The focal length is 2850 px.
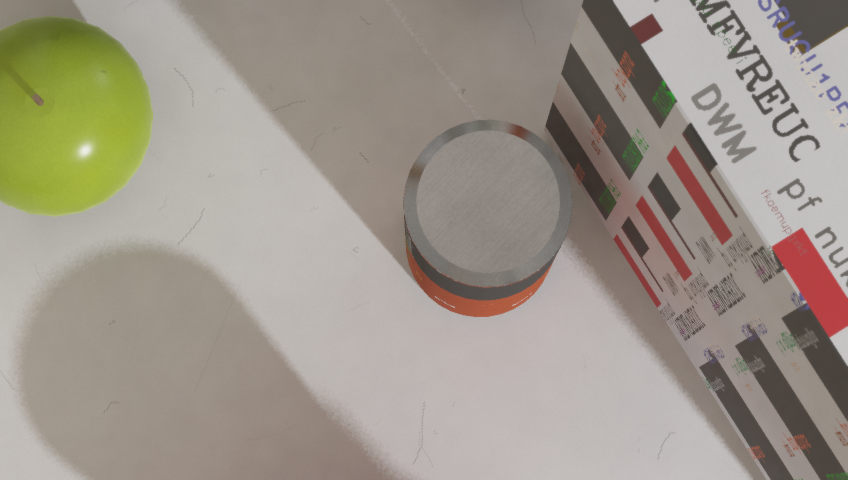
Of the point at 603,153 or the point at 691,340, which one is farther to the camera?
the point at 691,340

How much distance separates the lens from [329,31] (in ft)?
3.385

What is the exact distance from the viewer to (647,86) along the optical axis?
2.494 feet

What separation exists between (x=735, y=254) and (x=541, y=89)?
0.254 metres

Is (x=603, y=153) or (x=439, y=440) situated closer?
(x=603, y=153)

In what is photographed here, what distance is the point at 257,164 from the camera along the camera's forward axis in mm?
1027

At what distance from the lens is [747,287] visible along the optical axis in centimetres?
80.1

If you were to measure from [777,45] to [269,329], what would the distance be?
330mm

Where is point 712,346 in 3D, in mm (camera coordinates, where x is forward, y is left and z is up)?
(942, -95, -35)

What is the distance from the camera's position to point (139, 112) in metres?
0.982

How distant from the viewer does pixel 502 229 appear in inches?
35.03

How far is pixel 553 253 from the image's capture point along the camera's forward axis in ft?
2.928

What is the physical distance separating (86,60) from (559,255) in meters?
0.185

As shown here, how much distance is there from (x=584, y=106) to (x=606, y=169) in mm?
43

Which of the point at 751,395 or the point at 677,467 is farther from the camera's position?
the point at 677,467

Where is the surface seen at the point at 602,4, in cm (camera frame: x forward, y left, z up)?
(75.1, -4.7, 6.2)

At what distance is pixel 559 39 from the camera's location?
1.032 m

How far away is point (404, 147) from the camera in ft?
3.371

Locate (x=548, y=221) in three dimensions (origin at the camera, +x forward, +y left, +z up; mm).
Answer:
(890, -39, 6)

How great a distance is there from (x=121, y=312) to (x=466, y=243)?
18.1 cm

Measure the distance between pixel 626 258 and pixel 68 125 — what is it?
0.676 feet
